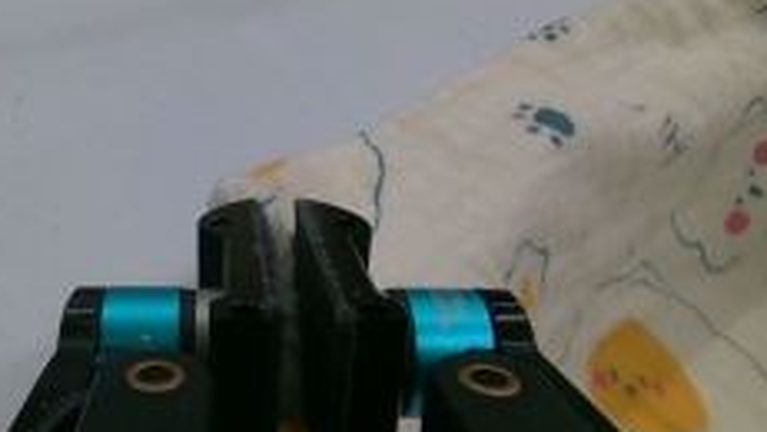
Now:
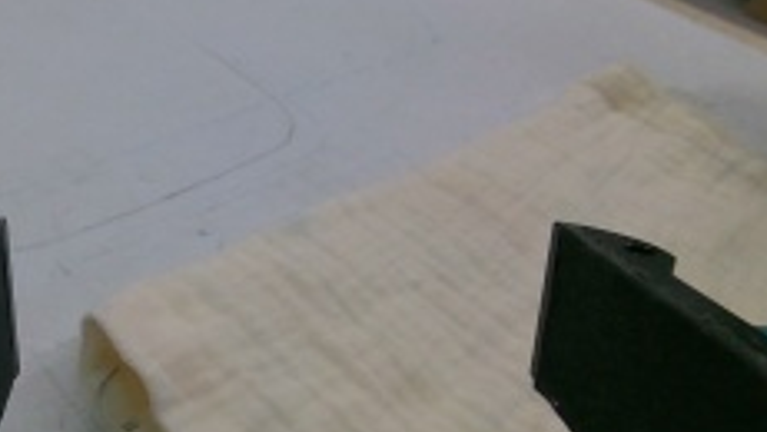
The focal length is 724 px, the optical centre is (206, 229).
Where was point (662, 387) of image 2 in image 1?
on the gripper
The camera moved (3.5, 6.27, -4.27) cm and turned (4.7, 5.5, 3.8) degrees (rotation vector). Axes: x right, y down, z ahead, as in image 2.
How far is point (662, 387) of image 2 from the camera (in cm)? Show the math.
Match in image 1: it moves with the camera, so can't triangulate
Estimated depth ≈ 7.6 cm
